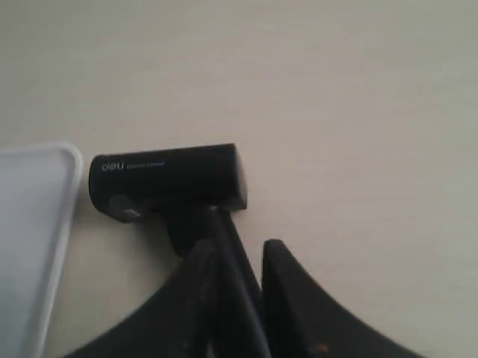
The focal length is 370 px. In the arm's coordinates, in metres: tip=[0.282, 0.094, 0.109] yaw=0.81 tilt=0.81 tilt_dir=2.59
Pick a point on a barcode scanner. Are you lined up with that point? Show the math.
Barcode scanner: pixel (176, 183)
Spot straight below the gripper: (280, 301)
Gap right in the picture ≈ -0.053 m
Gap up in the picture ≈ 0.061 m
Picture right, in the arm's axes = (cos(yaw), sin(yaw)) = (cos(0.81), sin(0.81)) = (0.689, 0.724)
Picture up, in the arm's axes = (-sin(yaw), cos(yaw)) = (-0.724, 0.689)
Move = gap right × picture right + gap up × picture up = -0.053 × (0.689, 0.724) + 0.061 × (-0.724, 0.689) = (-0.081, 0.004) m
Goal = tip + move = (0.282, 0.094) + (-0.081, 0.004) = (0.201, 0.098) m
Distance to move = √((-0.081)² + 0.004²) = 0.081 m
Lined up (within 0.02 m)? 0.081 ≥ 0.02, so no
